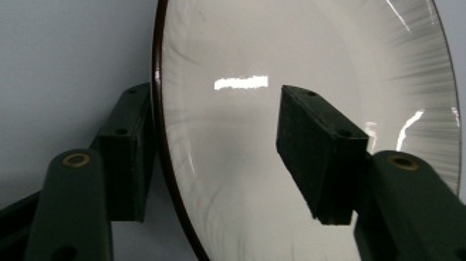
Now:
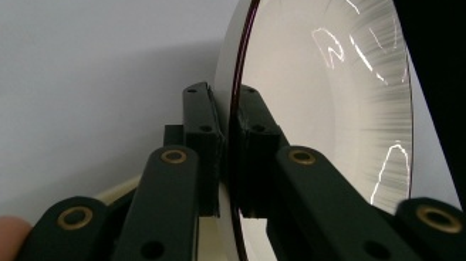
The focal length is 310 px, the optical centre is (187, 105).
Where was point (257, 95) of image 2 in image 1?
on the gripper
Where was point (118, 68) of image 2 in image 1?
hidden
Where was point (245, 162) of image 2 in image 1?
on the gripper
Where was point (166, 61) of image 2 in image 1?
hidden
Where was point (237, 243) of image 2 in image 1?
on the gripper
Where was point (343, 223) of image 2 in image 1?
on the gripper
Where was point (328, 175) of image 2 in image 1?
on the gripper
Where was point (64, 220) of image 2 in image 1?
on the gripper
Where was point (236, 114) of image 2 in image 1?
on the gripper
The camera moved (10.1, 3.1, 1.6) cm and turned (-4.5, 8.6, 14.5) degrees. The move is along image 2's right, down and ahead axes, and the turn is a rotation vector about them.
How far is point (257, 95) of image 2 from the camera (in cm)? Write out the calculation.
Same point in image 1: it moves with the camera, so can't triangulate
Depth by eye ≈ 9.9 cm
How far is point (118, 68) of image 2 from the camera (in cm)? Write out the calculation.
Same point in image 1: hidden, so can't triangulate
Depth by eye ≈ 15.2 cm
